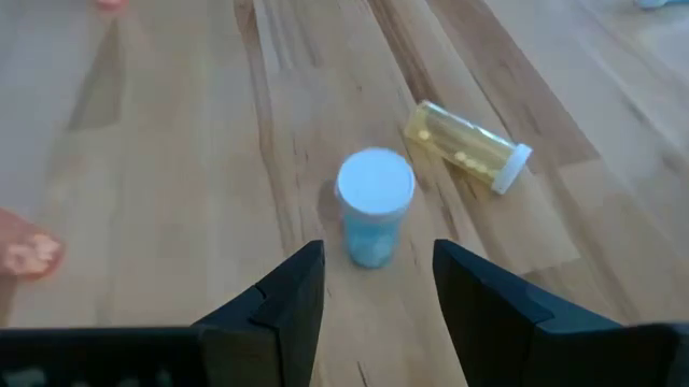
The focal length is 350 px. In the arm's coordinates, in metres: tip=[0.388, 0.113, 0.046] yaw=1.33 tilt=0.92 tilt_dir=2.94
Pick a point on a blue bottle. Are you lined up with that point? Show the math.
Blue bottle: pixel (375, 219)
Going straight down, the gripper lands at: (381, 301)
Offset right in the picture ≈ -0.002 m
Offset up in the picture ≈ 0.010 m
Picture right, in the arm's axes = (cos(yaw), sin(yaw)) = (cos(1.33), sin(1.33)) = (0.238, 0.971)
Picture up, in the arm's axes = (-sin(yaw), cos(yaw)) = (-0.971, 0.238)
Move = offset right * picture right + offset up * picture up = -0.002 * (0.238, 0.971) + 0.010 * (-0.971, 0.238) = (-0.010, 0.000) m
New position = tip + move = (0.388, 0.113) + (-0.010, 0.000) = (0.378, 0.113) m
Length of the move = sqrt((-0.010)^2 + 0.000^2) = 0.010 m
Lined up (within 0.02 m)? 0.010 < 0.02, so yes
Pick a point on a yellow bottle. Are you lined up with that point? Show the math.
Yellow bottle: pixel (469, 145)
Going straight down, the gripper lands at: (381, 301)
Offset right in the picture ≈ 0.050 m
Offset up in the picture ≈ 0.079 m
Picture right, in the arm's axes = (cos(yaw), sin(yaw)) = (cos(1.33), sin(1.33)) = (0.238, 0.971)
Picture up, in the arm's axes = (-sin(yaw), cos(yaw)) = (-0.971, 0.238)
Move = offset right * picture right + offset up * picture up = 0.050 * (0.238, 0.971) + 0.079 * (-0.971, 0.238) = (-0.065, 0.067) m
New position = tip + move = (0.388, 0.113) + (-0.065, 0.067) = (0.323, 0.180) m
Length of the move = sqrt((-0.065)^2 + 0.067^2) = 0.093 m
Lined up (within 0.02 m)? 0.093 >= 0.02, so no
